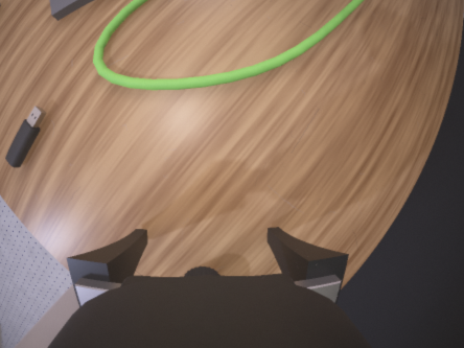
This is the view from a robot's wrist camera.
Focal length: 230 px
image from the wrist: is it up or down to get on the spot at 453,235
down
Distance from the end of the fingers to the plug at 25,138, please. A rough figure will do.
0.13 metres
Test item: indicate whether the spot at 425,210 is located left or right of the gripper.
right
how far in front of the tool tip is the spot at 453,235, along the approach
A rough figure will do.
0.05 metres
Estimate the left/right move needed to align the gripper with the spot at 453,235. A rough figure will do.
0.36 metres right
